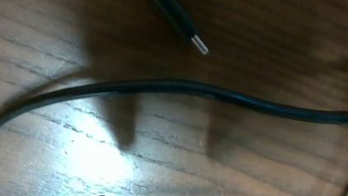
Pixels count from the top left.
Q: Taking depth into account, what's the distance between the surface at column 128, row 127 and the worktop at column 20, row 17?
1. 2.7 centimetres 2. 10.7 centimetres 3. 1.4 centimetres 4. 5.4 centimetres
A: 4. 5.4 centimetres
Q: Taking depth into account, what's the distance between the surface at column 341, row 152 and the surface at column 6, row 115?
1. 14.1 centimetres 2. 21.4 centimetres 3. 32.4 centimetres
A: 1. 14.1 centimetres
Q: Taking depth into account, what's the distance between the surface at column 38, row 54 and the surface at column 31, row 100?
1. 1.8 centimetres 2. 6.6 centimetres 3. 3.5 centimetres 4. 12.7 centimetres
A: 1. 1.8 centimetres
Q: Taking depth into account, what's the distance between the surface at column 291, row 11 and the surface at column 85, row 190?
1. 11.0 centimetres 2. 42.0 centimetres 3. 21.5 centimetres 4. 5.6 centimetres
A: 1. 11.0 centimetres
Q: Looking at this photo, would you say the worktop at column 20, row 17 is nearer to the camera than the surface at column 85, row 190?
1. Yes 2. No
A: 1. Yes
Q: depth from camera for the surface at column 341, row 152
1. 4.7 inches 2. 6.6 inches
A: 1. 4.7 inches
